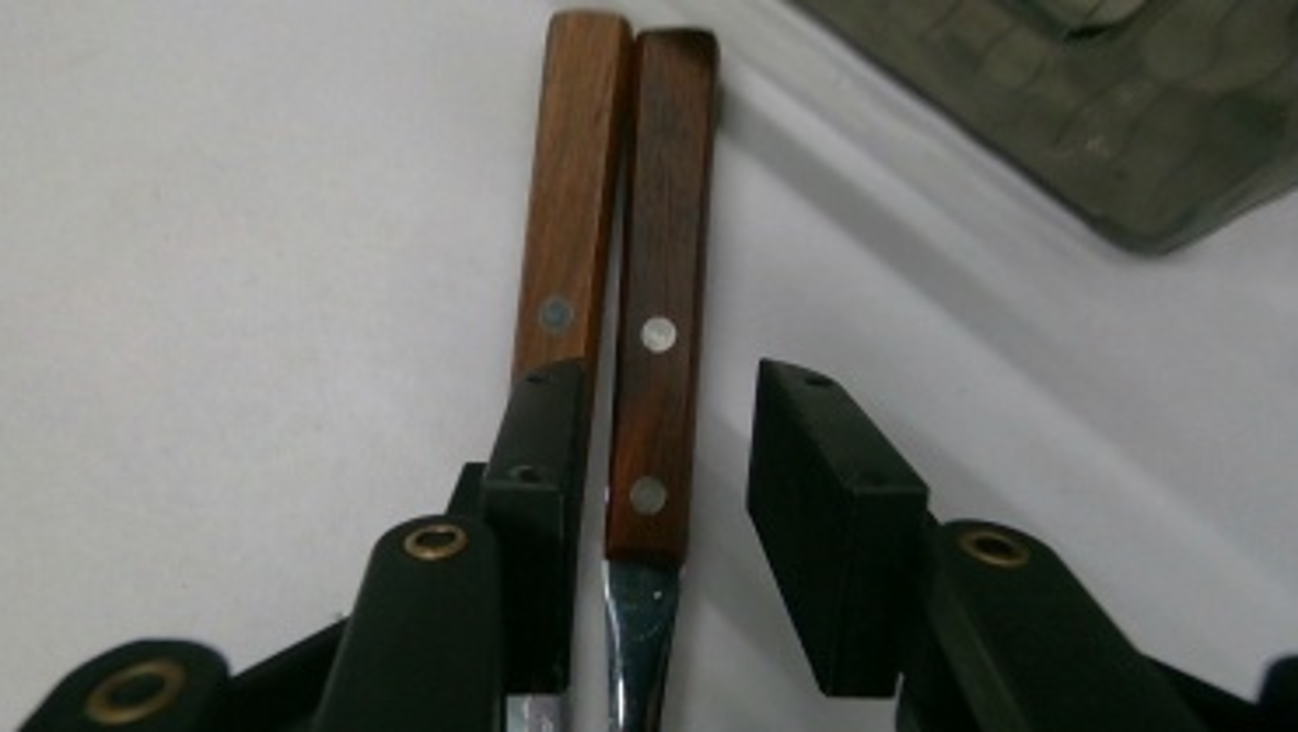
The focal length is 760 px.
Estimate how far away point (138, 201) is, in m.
0.148
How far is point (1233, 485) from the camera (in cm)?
12.6
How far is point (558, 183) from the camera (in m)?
0.126
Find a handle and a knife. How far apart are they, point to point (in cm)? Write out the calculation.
Handle: pixel (586, 57), depth: about 13.0 cm
Knife: pixel (673, 68), depth: about 12.8 cm
Offset in the image plane: about 1.5 cm
Depth offset = 13.0 - 12.8 = 0.2 cm
Total distance = sqrt(offset in the image plane^2 + depth offset^2) = sqrt(1.5^2 + 0.2^2) = 1.5 cm
